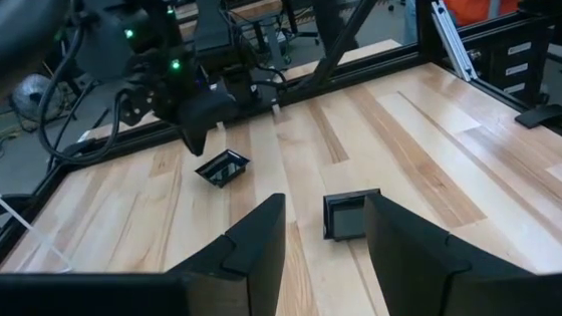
Prompt: Which is farther out, the spot at (483,109) or the spot at (507,20)?
Response: spot at (507,20)

Prompt: Do you think the spot at (285,116) or the spot at (123,219) is closer to the camera?
Response: spot at (123,219)

Prompt: I want to know how far the spot at (121,260) is from the camera. Measure in cm. Just the number.
Response: 39.6

Prompt: Seen from the camera, which is farther off, the spot at (363,117) or the spot at (82,147)?
Response: spot at (82,147)

